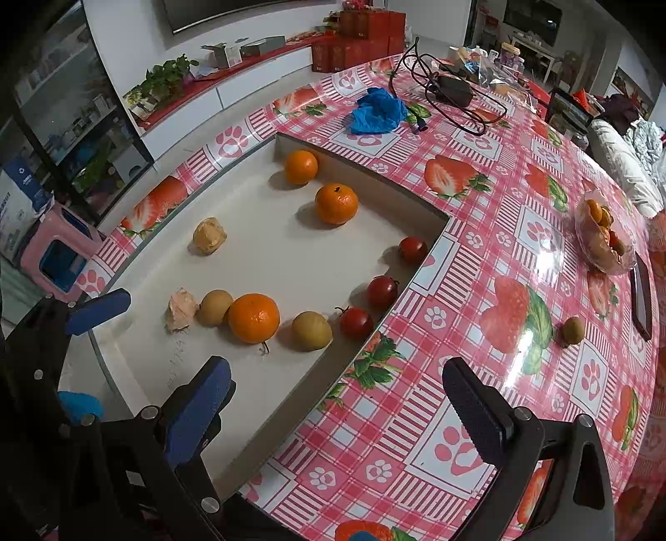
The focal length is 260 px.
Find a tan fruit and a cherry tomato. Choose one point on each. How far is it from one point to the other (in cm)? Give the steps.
Tan fruit: pixel (311, 329), depth ≈ 16.3 cm
Cherry tomato: pixel (382, 290), depth ≈ 17.7 cm
Offset across the image ≈ 5.5 cm
Depth offset = 17.7 - 16.3 = 1.4 cm
Total distance = √(offset across the image² + depth offset²) = √(5.5² + 1.4²) = 5.7 cm
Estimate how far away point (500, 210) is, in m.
0.237
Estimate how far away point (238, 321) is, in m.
0.159
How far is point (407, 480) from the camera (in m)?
0.139
